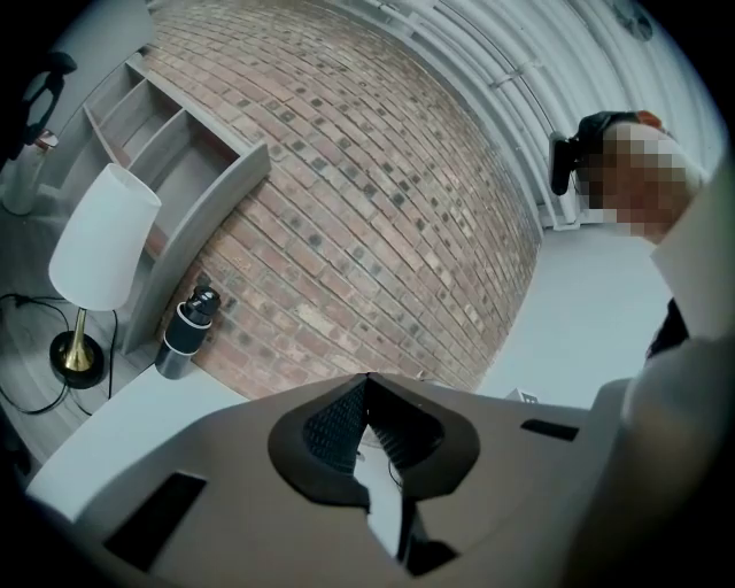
Tell which is farther away: pixel 237,195 or pixel 505,377.
Answer: Pixel 505,377
Based on this photo, what's the distance between pixel 415,338 and pixel 300,222 in cm?
Answer: 54 centimetres
Pixel 401,242 is how far from pixel 477,309 in cm?
Answer: 51 centimetres
Let me know whether pixel 477,309 is farther from the camera than 40 centimetres. Reply YES or NO.
Answer: YES
Pixel 388,348 — depth in cm?
Answer: 58 centimetres
